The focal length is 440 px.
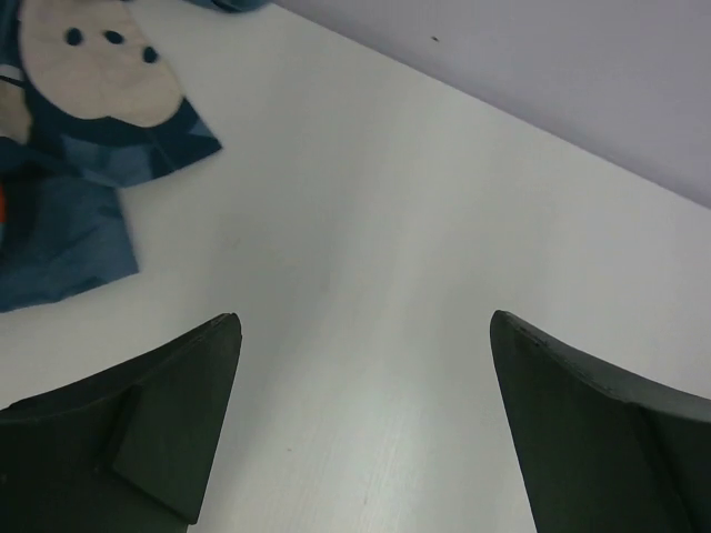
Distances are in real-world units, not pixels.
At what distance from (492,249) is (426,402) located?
171mm

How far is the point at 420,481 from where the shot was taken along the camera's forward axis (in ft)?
1.321

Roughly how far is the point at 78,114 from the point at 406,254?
0.304 meters

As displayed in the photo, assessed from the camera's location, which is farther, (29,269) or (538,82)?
(538,82)

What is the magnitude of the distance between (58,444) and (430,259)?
0.390 meters

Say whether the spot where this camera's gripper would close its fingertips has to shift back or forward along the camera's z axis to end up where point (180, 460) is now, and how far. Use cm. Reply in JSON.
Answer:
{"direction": "back", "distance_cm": 4.6}

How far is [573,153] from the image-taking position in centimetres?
49.6

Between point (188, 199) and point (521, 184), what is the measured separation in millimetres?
341

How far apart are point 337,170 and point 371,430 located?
0.246 meters

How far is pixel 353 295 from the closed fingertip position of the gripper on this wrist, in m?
0.260

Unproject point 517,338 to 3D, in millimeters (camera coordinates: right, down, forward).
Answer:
(45, 20, 125)

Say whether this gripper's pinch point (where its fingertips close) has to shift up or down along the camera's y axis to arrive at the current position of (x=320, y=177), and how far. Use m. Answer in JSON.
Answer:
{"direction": "up", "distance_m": 0.105}

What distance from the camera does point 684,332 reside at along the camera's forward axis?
0.508 m

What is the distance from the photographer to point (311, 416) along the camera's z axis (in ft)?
1.263

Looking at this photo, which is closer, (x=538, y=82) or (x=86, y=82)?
(x=86, y=82)

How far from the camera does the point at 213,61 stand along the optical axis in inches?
15.80

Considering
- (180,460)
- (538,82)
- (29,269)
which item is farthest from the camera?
(538,82)

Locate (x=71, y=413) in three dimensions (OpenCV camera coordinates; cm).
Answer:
(-4.5, 2.3, 6.7)

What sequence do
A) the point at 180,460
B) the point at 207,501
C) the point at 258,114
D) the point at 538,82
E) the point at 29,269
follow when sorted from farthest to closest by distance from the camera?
the point at 538,82, the point at 258,114, the point at 207,501, the point at 29,269, the point at 180,460

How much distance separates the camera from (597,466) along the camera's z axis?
0.265 ft

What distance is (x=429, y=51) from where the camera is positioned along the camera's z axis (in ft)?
1.449

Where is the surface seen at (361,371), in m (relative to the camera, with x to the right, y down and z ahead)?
(0.000, 0.096, 0.402)

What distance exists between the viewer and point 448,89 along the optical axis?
1.514ft

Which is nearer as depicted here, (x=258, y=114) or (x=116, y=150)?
(x=116, y=150)

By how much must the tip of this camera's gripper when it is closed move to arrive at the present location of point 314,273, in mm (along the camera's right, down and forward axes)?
(-44, -13, 253)

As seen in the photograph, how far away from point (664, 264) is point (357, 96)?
1.348ft

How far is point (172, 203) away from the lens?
0.377m
